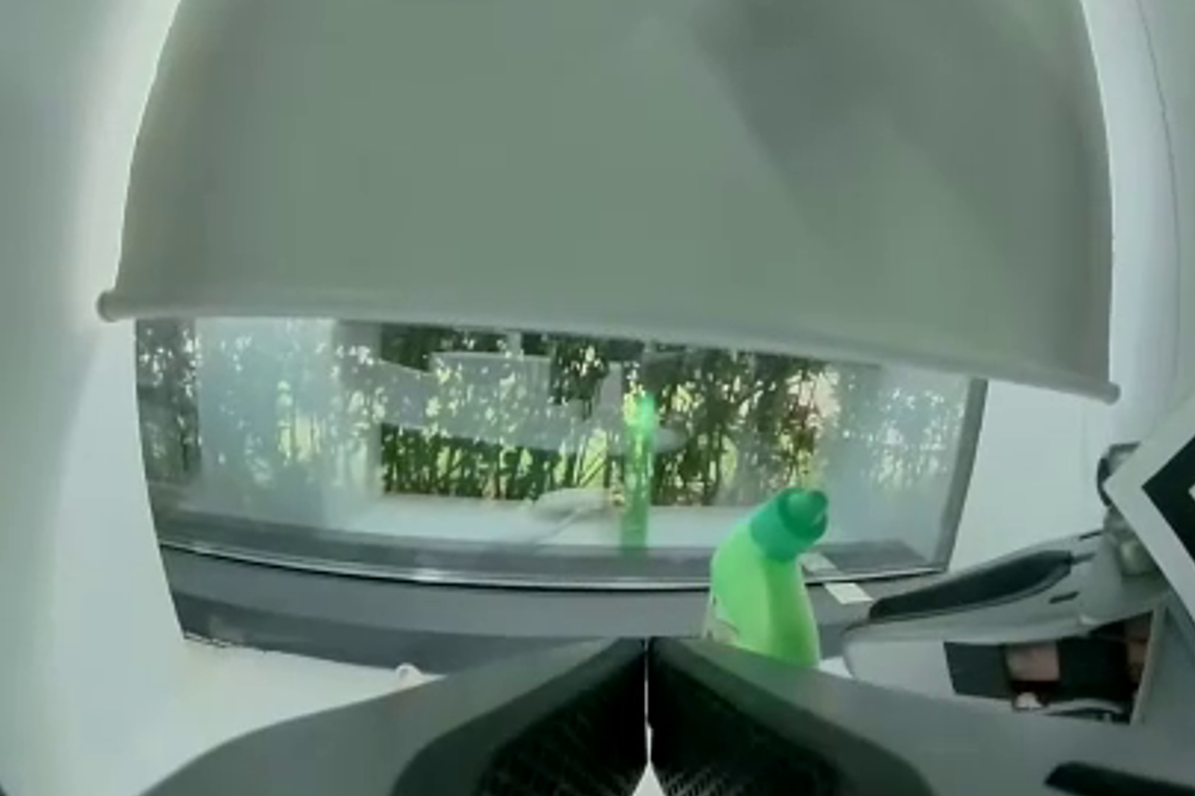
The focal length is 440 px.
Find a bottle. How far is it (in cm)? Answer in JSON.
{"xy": [770, 587], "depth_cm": 21.7}
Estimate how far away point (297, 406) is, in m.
0.462
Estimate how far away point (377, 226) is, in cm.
20.6
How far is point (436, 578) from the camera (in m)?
0.419
